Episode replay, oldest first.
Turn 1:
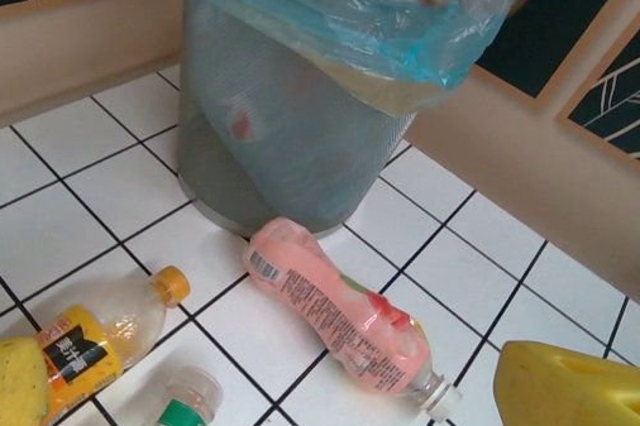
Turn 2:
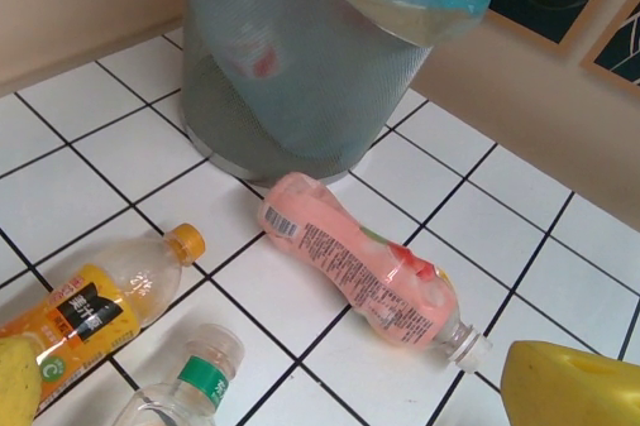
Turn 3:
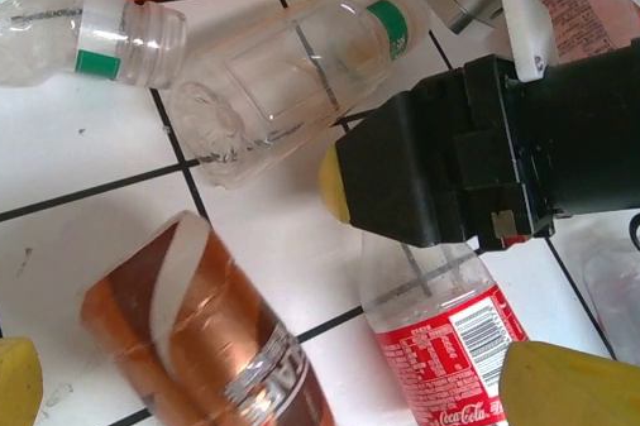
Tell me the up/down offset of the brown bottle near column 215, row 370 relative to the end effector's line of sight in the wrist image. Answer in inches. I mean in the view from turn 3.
Go 2.0 inches down.
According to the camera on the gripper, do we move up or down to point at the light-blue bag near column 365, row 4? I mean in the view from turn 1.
Up, in the camera frame.
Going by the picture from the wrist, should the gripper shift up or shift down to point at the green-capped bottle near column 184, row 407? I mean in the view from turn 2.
It has to go down to point at the green-capped bottle near column 184, row 407.
